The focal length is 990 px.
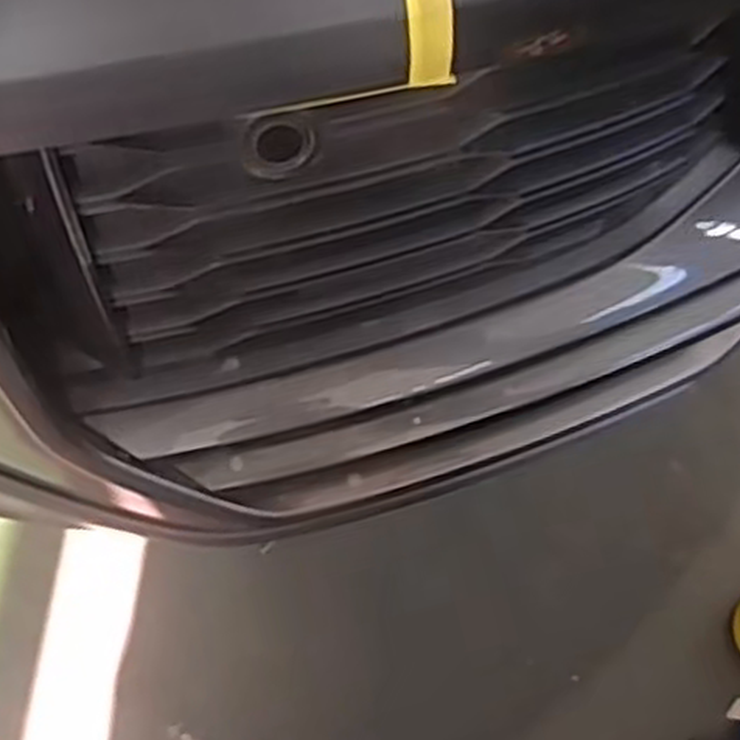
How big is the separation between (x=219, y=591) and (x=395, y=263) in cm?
60.8

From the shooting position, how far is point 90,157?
30.7cm

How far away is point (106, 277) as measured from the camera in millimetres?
355

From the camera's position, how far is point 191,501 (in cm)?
42.9

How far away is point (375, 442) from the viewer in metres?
0.436

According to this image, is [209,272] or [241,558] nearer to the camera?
[209,272]

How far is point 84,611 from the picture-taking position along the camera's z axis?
0.874m

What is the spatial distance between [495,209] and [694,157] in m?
0.103

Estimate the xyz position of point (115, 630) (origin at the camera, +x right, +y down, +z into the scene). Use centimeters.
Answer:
(-22.1, 22.8, 86.8)

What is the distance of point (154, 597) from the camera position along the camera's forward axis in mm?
891

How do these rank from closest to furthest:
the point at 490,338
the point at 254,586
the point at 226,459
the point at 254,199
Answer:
the point at 254,199, the point at 226,459, the point at 490,338, the point at 254,586

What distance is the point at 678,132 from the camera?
0.411 meters

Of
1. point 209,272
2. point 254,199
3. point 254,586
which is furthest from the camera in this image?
point 254,586

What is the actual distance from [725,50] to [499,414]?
0.179 meters

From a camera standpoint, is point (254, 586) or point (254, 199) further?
point (254, 586)

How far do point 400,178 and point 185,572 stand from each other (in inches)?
25.14

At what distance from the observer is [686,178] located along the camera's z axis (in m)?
0.435

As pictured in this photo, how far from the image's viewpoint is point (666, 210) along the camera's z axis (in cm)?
44.2

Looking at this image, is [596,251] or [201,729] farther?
[201,729]

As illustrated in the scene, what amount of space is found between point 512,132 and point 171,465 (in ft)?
0.629

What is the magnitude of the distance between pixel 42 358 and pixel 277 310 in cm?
9.1

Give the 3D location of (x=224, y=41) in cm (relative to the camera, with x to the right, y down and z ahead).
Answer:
(-3.4, -7.9, 25.3)

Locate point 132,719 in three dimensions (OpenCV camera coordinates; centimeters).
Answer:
(-20.3, 29.9, 84.4)
